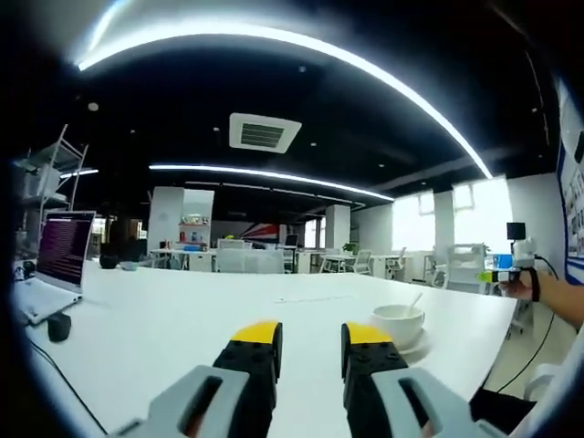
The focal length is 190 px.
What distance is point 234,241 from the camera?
9.897ft

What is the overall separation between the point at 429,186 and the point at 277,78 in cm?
451.4

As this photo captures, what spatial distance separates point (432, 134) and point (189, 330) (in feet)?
11.475

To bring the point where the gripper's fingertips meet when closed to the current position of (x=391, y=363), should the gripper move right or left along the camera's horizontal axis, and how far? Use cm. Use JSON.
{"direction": "right", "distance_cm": 3.7}

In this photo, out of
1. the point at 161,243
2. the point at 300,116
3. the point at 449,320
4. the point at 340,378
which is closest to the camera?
the point at 340,378

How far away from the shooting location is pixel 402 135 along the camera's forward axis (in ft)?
8.156

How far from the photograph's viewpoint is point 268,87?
1.705 meters

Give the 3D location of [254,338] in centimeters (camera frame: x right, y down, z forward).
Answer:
(-2.7, 5.4, 8.9)

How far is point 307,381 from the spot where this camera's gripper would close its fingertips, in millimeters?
172

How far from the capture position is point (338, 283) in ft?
3.248

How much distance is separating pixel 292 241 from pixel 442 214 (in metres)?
3.912

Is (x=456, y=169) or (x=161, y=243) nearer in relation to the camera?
(x=456, y=169)

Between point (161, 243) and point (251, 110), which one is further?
point (161, 243)

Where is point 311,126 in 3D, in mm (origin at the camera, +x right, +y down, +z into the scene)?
(85, -1612, 2506)

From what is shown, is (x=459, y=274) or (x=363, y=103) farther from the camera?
(x=363, y=103)

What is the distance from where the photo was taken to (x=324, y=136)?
2767mm

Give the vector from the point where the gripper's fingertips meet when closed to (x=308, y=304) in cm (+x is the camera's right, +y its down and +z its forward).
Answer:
(1.2, 16.9, 47.3)

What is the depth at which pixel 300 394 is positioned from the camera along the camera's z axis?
18.1 centimetres

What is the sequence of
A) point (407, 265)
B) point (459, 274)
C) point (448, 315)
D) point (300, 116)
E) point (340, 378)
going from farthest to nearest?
point (407, 265) > point (300, 116) > point (459, 274) > point (448, 315) > point (340, 378)

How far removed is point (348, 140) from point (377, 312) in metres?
3.094

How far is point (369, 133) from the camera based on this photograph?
8.466 ft

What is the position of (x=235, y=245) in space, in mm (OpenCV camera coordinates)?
(-1139, 156, 3006)

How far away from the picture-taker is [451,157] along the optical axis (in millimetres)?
2750

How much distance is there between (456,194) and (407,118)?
9.490ft

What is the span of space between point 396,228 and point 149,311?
6349 millimetres

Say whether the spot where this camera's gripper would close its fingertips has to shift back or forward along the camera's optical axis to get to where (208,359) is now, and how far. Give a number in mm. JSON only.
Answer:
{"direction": "forward", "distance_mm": 106}

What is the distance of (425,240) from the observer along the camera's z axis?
4.698m
